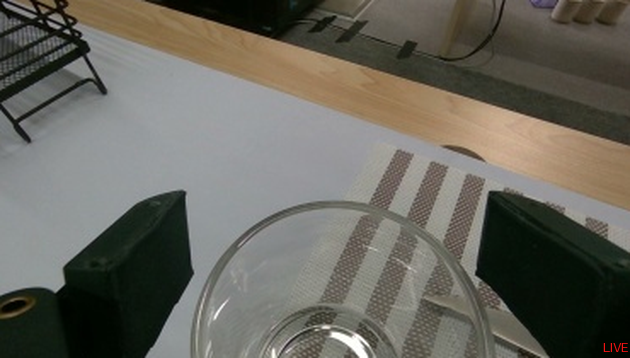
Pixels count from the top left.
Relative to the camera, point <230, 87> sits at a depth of 282mm.
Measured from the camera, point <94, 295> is 61mm away.
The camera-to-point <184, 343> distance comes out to 167mm.
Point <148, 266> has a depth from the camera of 72mm.
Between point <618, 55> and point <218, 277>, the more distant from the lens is point <618, 55>.
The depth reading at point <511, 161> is 264mm.
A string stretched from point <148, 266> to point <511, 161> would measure 260mm.
